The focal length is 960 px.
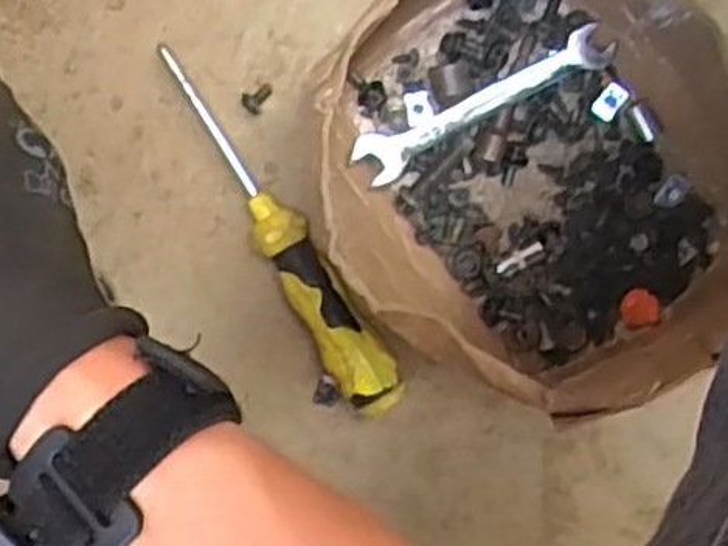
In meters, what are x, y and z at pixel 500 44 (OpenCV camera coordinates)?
(0.065, -0.109, 0.454)

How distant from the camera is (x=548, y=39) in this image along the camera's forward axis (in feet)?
1.489

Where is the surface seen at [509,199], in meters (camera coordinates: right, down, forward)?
(0.073, -0.037, 0.475)

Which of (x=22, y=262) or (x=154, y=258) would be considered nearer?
(x=22, y=262)

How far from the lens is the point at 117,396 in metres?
0.243

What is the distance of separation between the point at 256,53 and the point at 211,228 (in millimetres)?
90

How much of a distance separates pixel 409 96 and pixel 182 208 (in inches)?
4.99

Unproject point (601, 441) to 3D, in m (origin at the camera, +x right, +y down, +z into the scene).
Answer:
(0.124, 0.088, 0.493)

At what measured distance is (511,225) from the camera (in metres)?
0.477

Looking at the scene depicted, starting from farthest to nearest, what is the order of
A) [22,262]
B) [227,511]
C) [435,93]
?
1. [435,93]
2. [22,262]
3. [227,511]

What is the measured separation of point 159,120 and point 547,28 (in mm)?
196

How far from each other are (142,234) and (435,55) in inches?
6.80

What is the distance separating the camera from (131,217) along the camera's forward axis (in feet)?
1.609

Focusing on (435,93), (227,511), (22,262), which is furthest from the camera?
(435,93)

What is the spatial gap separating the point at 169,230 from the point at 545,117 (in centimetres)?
19.6

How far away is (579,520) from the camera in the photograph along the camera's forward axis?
49.5 centimetres

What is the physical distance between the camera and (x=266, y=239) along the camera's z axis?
18.14 inches

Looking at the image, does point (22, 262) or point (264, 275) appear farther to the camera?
point (264, 275)

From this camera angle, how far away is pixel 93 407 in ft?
0.793

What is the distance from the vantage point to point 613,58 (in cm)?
45.4

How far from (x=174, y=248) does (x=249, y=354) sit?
0.066 metres

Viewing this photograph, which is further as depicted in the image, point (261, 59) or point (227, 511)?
point (261, 59)

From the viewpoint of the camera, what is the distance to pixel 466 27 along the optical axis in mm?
460
